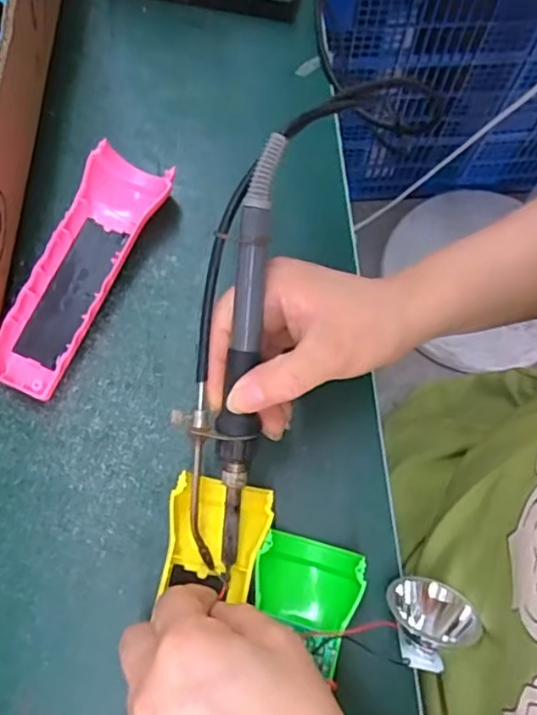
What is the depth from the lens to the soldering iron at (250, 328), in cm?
28.2
